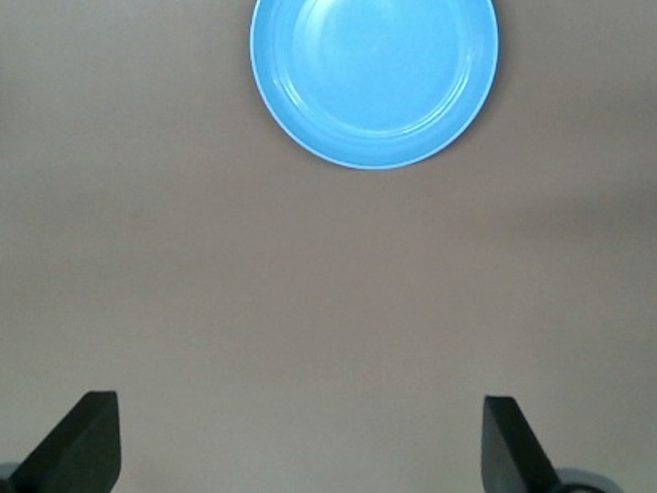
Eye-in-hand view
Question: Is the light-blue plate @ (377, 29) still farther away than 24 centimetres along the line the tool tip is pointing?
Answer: yes

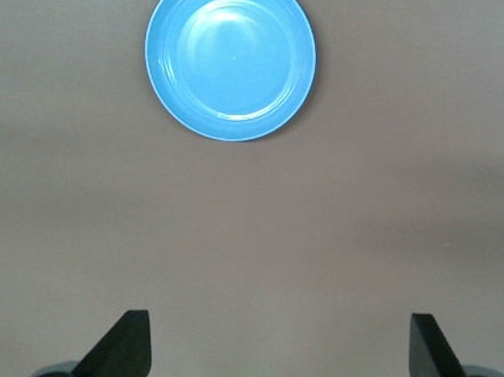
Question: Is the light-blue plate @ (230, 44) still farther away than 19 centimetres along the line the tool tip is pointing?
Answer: yes

